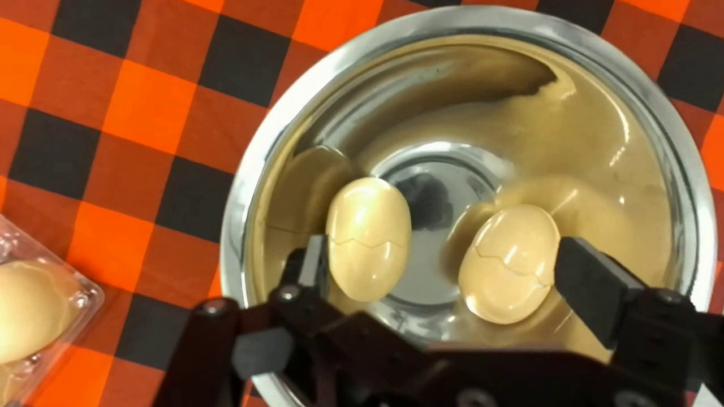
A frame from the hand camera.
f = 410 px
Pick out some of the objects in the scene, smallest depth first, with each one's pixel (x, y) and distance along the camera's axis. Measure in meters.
beige plastic egg: [36, 307], 0.197 m
clear plastic egg carton: [45, 303], 0.199 m
beige plastic egg: [368, 227], 0.201 m
beige plastic egg: [506, 273], 0.206 m
silver metal bowl: [472, 113], 0.212 m

